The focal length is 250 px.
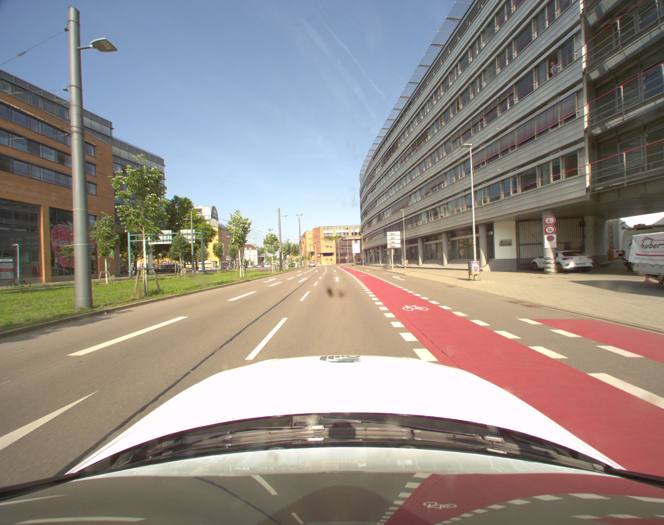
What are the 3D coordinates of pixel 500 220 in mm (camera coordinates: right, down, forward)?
(14457, -3575, 21922)

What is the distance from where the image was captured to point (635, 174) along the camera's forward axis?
39.1 ft

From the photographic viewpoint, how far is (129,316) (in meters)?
7.15

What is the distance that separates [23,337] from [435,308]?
9815 millimetres

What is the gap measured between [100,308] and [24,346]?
158 inches

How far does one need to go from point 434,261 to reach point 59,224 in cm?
5290

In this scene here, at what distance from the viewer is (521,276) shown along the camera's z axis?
15524 mm

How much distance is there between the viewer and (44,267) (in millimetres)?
33698

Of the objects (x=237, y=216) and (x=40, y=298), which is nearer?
(x=40, y=298)

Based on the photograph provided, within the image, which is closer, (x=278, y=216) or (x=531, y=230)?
(x=531, y=230)

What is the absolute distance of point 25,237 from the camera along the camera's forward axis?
3206 cm

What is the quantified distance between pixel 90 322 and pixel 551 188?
2295cm

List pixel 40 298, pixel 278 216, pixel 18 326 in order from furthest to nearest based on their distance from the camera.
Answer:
pixel 278 216 > pixel 40 298 > pixel 18 326

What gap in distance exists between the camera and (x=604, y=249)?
2219 centimetres

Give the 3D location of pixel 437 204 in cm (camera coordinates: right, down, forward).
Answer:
(1162, -648, 2863)

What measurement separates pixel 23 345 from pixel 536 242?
28466mm

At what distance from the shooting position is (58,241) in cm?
3575

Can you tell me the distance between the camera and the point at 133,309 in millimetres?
8229

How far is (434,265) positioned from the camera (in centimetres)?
3059

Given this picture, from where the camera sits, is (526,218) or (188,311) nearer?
(188,311)

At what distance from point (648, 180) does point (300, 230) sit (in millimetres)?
60392

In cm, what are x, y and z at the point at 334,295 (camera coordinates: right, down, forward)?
(-7, 149, 1076)

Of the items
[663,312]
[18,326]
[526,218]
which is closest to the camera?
[18,326]
